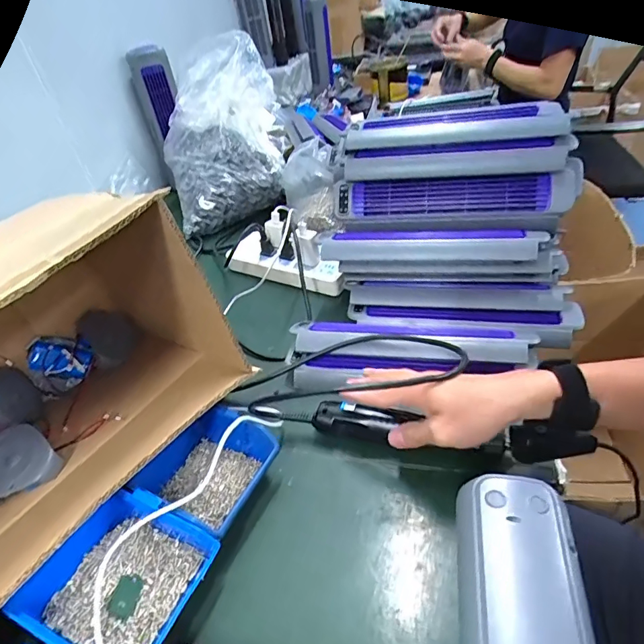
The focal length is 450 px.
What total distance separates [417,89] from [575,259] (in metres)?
0.73

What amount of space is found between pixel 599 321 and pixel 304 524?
0.95 m

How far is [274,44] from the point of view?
148.4 cm

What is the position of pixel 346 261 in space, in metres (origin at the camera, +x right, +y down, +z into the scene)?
(0.034, -0.083, 0.619)

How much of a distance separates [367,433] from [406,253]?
9.76 inches

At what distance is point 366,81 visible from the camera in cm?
135.6

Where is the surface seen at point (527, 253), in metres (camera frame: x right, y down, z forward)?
(0.271, -0.090, 0.589)

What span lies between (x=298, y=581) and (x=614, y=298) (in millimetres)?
957

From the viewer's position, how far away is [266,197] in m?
0.90

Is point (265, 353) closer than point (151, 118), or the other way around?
point (265, 353)

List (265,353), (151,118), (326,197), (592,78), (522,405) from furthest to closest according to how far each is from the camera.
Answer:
(592,78) → (151,118) → (326,197) → (265,353) → (522,405)

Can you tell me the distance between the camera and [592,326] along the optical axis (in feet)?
3.51

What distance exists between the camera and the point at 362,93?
145.5cm

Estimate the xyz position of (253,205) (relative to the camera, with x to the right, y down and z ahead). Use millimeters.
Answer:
(-140, -239, 916)

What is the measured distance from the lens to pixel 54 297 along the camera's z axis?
59.2cm

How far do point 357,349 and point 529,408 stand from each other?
22.3cm

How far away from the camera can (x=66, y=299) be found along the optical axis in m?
0.61

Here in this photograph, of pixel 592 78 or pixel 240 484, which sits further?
pixel 592 78

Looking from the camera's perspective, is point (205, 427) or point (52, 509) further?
point (205, 427)

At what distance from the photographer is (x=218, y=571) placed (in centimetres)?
40.3

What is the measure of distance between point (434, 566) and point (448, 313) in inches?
12.62

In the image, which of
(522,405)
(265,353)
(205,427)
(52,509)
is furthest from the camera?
(265,353)

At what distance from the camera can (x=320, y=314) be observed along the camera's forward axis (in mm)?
723
